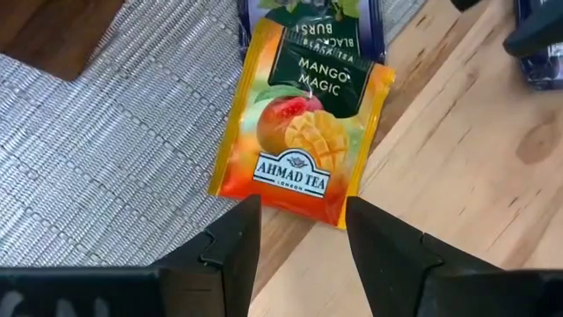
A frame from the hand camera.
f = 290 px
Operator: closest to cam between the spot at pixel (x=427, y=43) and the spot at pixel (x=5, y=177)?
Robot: the spot at pixel (x=5, y=177)
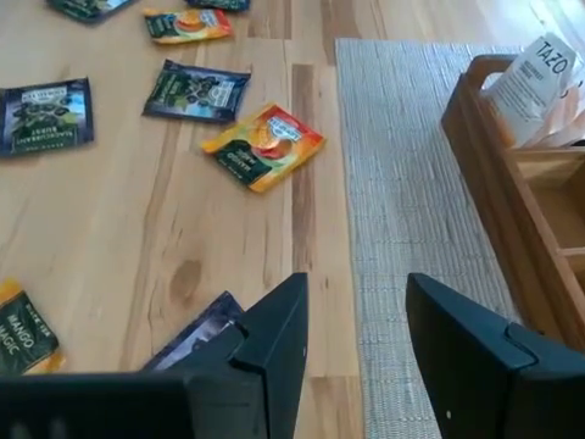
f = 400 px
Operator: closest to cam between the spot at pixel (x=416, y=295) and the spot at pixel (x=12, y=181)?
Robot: the spot at pixel (x=416, y=295)
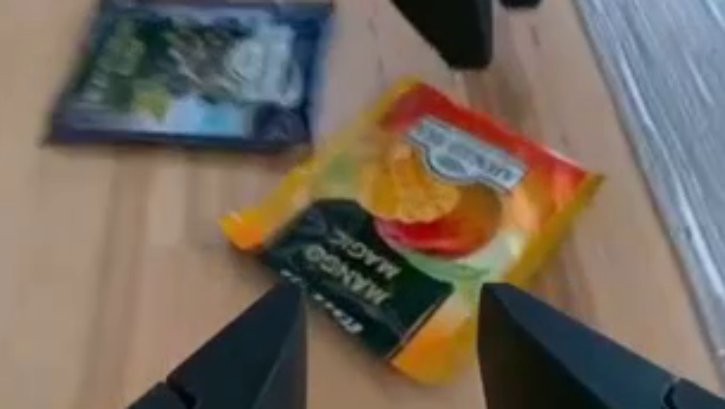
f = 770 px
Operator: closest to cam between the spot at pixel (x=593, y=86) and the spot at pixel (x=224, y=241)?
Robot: the spot at pixel (x=224, y=241)
